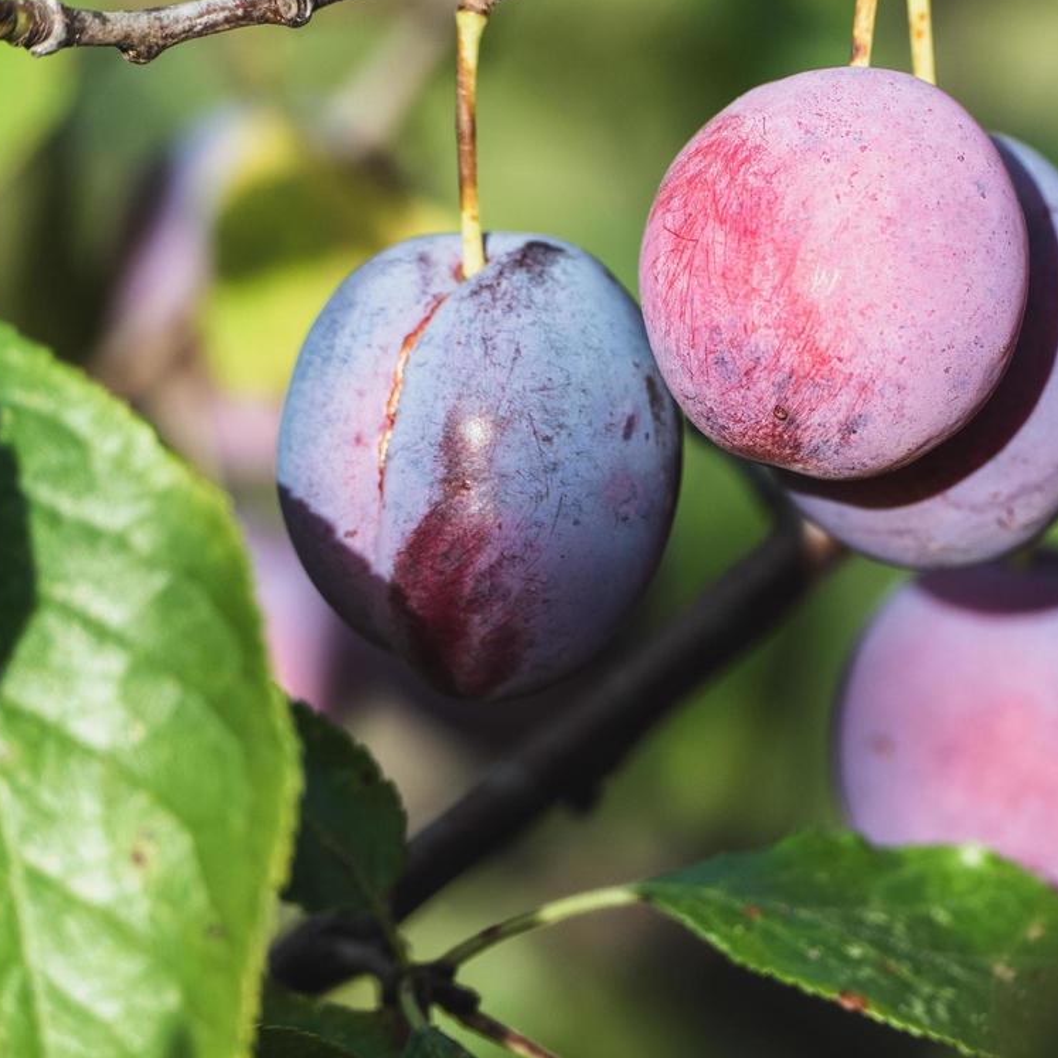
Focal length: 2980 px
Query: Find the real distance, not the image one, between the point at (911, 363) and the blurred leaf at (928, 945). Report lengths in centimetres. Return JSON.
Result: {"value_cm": 5.8}
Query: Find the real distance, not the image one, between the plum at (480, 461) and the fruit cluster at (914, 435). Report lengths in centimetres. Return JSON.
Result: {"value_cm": 3.6}
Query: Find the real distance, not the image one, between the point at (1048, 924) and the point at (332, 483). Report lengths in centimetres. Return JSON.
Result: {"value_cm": 7.8}
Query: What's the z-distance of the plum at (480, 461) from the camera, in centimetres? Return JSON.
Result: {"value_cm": 24.8}
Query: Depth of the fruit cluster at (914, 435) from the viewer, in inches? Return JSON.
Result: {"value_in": 9.8}
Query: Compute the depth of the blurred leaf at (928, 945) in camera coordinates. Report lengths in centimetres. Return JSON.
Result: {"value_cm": 27.0}
